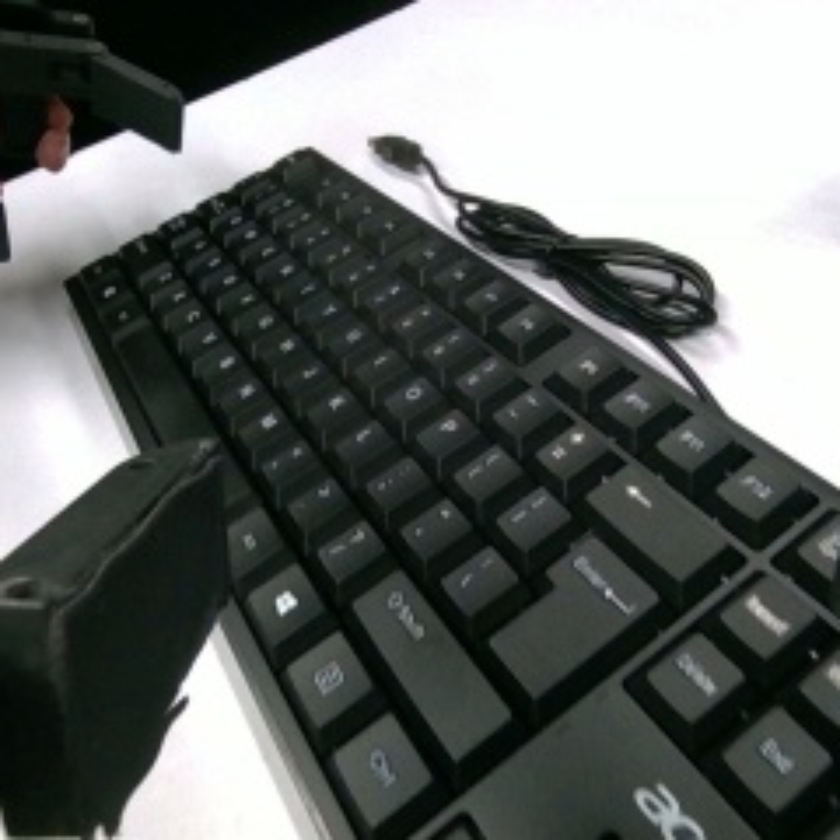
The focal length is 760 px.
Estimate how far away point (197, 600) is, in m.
0.084
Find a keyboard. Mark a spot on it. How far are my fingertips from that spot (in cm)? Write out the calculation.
Where the fingertips would meet: pixel (514, 464), depth ≈ 11.2 cm
Keyboard: pixel (551, 656), depth ≈ 15.3 cm
Forward = object depth − fingertip depth = 15.3 − 11.2 = 4.1 cm
Right of the fingertips ≈ 1.1 cm
Down from the fingertips ≈ 4.1 cm
Total distance = √(forward² + right² + down²) = √(4.1² + 1.1² + 4.1²) = 5.9 cm
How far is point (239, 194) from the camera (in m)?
0.341
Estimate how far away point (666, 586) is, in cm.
15.9
